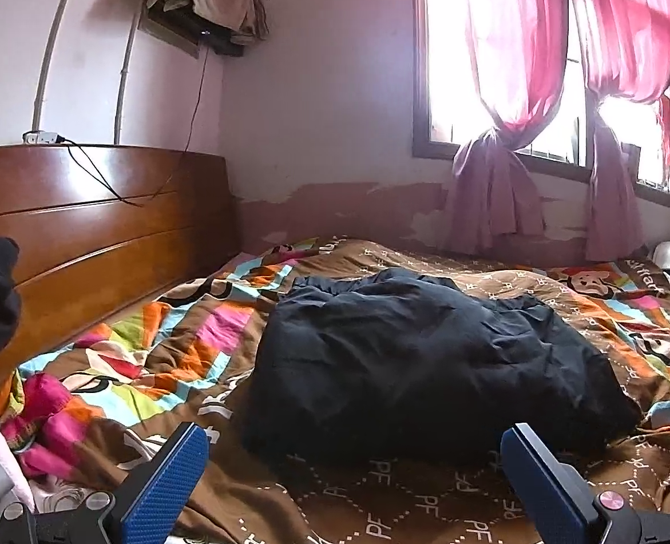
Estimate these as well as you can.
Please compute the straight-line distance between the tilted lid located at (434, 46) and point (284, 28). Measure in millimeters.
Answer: no tilted lid visible
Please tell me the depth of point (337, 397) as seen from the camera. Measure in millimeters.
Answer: 371 mm
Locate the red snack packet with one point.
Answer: no red snack packet in this image
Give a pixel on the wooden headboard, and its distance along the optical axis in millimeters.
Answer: (75, 237), 731 mm
